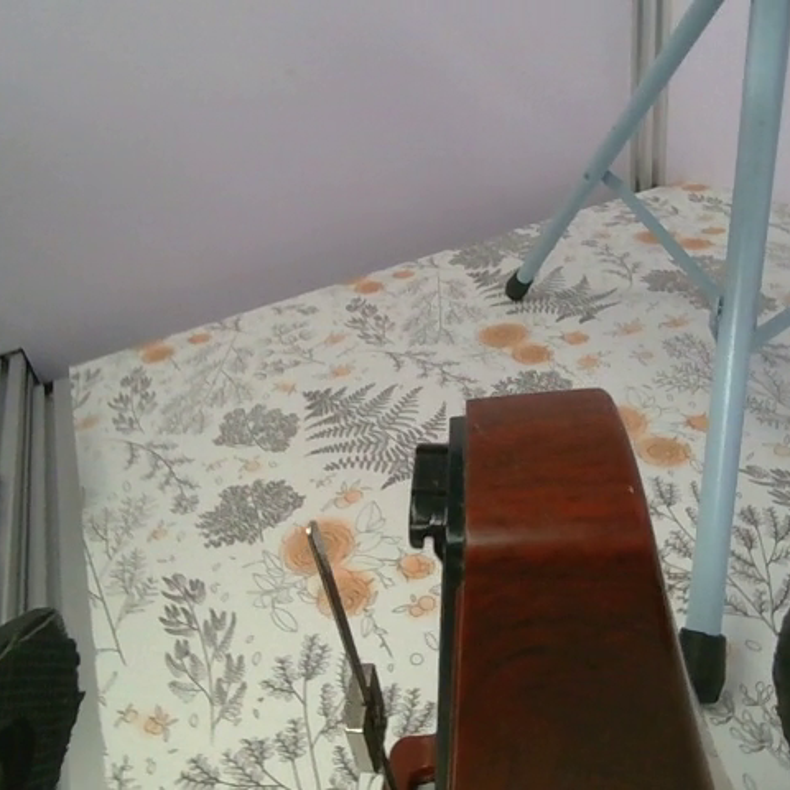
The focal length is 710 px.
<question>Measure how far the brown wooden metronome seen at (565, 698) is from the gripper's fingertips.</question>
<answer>I estimate 19 mm.</answer>
